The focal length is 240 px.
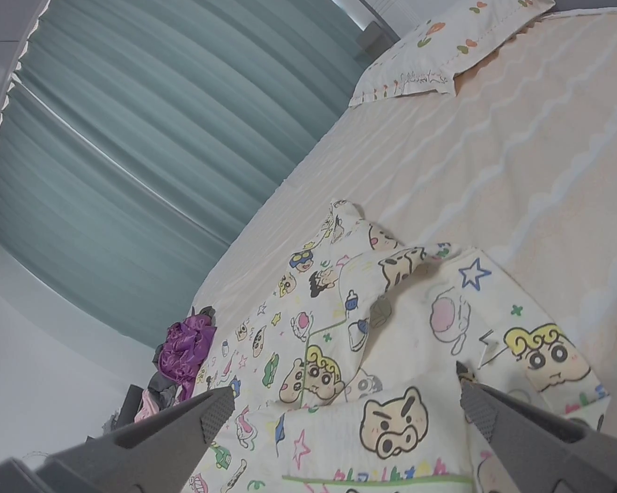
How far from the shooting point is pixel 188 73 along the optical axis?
4.052ft

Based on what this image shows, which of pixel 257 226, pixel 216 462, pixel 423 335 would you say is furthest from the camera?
pixel 257 226

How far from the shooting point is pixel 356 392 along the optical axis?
17.5 cm

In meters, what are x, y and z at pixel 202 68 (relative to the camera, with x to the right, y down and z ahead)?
(-0.655, -1.061, 1.235)

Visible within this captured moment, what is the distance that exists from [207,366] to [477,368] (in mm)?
554

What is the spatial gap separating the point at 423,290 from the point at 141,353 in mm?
2885

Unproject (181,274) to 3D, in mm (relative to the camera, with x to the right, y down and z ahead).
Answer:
(-1030, 205, 1856)

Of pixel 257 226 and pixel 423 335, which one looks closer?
pixel 423 335

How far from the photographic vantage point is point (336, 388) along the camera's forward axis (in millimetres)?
187

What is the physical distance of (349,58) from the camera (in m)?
1.302

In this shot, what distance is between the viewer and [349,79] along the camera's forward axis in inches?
53.58

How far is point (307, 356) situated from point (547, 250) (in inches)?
8.12

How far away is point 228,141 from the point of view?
1.457m

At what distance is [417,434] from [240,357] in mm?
351

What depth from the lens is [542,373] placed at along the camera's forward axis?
77mm

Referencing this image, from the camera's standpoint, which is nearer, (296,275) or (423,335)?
(423,335)

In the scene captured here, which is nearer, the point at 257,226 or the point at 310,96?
the point at 257,226

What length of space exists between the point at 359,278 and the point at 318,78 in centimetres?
155.7

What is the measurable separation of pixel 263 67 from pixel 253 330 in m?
1.501

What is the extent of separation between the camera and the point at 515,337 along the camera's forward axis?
0.330 ft

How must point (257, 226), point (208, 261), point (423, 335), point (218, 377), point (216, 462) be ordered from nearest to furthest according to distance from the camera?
point (423, 335) < point (216, 462) < point (218, 377) < point (257, 226) < point (208, 261)

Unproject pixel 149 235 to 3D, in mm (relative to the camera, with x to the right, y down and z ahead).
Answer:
(-1204, -99, 1683)

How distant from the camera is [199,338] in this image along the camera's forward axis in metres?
0.632
